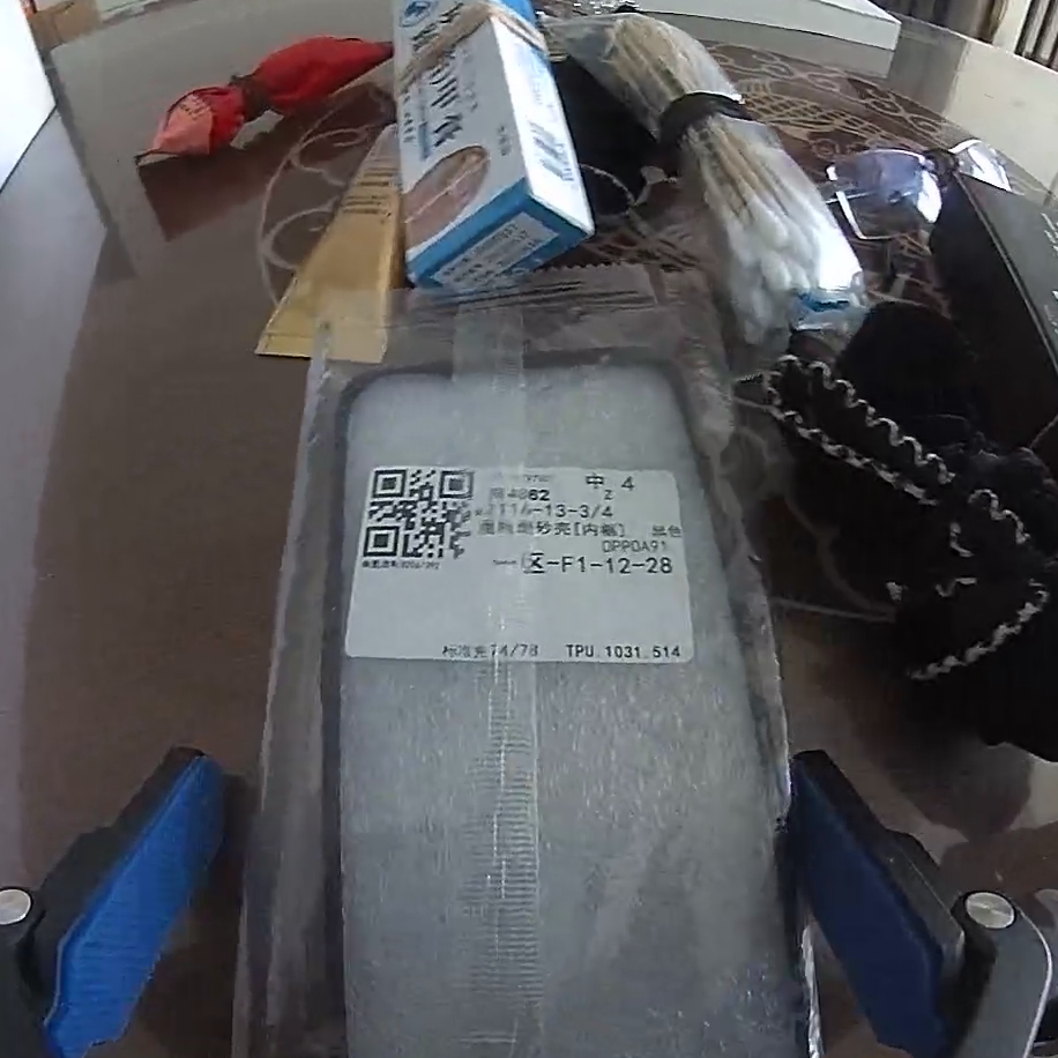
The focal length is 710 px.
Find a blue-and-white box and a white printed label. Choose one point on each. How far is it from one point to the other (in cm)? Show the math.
Blue-and-white box: pixel (491, 180), depth ≈ 13.9 cm
White printed label: pixel (478, 566), depth ≈ 12.1 cm
Difference in the image plane ≈ 8.4 cm
Depth difference = 13.9 − 12.1 = 1.8 cm
Straight-line distance = √(difference in the image plane² + depth difference²) = √(8.4² + 1.8²) = 8.6 cm
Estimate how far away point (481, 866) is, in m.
0.097
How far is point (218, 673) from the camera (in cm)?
12.8
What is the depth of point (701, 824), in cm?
9.8
